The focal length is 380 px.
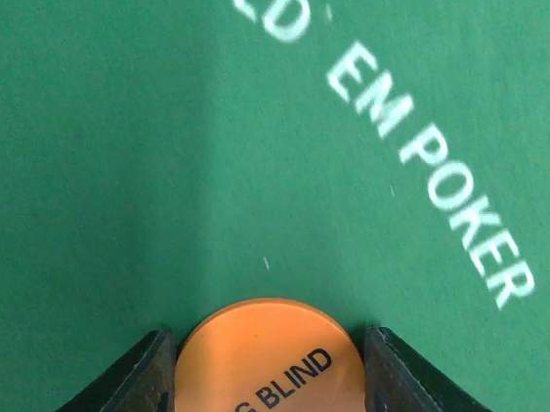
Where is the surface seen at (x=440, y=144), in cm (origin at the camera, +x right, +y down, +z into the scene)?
(3.8, -1.4, 8.8)

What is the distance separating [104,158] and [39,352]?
54 millimetres

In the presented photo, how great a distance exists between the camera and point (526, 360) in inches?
3.79

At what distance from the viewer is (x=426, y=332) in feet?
0.311

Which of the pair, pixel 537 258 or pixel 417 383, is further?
pixel 537 258

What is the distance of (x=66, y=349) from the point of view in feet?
0.314

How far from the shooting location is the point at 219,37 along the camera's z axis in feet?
0.275

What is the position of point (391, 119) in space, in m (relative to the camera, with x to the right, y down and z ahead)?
(0.026, -0.019, 0.086)

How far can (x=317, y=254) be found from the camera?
9.2 centimetres

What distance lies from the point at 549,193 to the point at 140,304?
101 mm

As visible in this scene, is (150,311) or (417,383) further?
(150,311)

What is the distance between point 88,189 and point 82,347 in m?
0.041

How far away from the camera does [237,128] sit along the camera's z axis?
0.087m

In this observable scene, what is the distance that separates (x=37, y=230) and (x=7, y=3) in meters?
0.051

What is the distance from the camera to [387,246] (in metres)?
0.091

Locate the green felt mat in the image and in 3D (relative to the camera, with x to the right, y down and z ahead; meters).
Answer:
(99, 171), at (-0.041, -0.008, 0.089)

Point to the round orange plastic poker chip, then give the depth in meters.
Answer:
[270,381], 0.089 meters

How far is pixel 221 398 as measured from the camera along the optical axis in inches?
3.54
